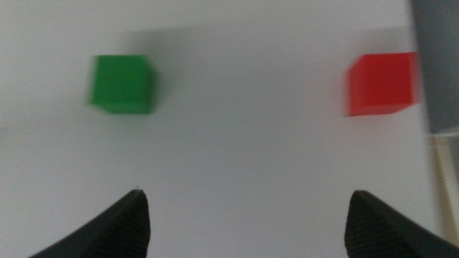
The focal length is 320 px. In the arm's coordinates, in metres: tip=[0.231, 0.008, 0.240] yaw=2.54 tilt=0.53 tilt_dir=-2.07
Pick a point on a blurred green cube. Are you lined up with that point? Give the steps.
Blurred green cube: at (122, 85)
Going straight down, the gripper lands at: (249, 194)
Error right in the picture ≈ -0.123 m
Error up in the picture ≈ 0.106 m
Picture right, in the arm's axes = (cos(yaw), sin(yaw)) = (cos(2.54), sin(2.54)) = (-0.824, 0.566)
Picture up, in the arm's axes = (-sin(yaw), cos(yaw)) = (-0.566, -0.824)
Move = error right * picture right + error up * picture up = -0.123 * (-0.824, 0.566) + 0.106 * (-0.566, -0.824) = (0.041, -0.157) m
Target = tip + move = (0.231, 0.008) + (0.041, -0.157) = (0.272, -0.149) m
Length of the move = sqrt(0.041^2 + (-0.157)^2) = 0.162 m
Lined up (within 0.02 m)? 0.162 >= 0.02, so no
